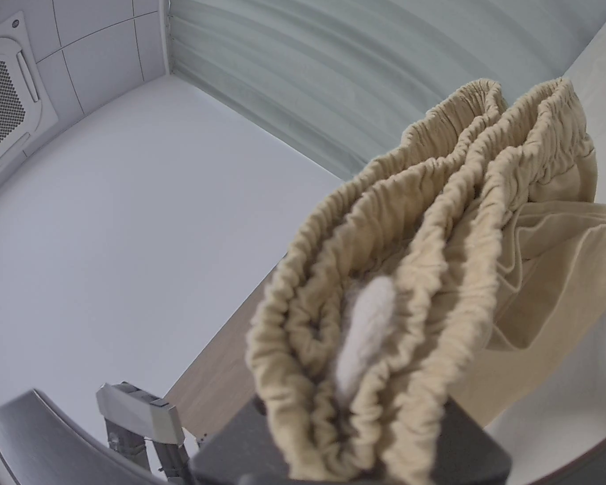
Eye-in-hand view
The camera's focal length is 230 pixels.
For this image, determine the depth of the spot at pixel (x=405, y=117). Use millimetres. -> Approx. 908 millimetres.
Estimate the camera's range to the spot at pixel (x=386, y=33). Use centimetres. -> Approx. 66.9 centimetres.
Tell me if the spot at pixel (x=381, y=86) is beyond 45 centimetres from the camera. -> Yes.
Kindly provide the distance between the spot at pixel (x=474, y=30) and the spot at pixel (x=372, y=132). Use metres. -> Approx. 0.688 metres.
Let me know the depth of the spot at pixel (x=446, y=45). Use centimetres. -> Approx. 56.7 centimetres.
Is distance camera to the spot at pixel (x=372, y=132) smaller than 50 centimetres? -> No.
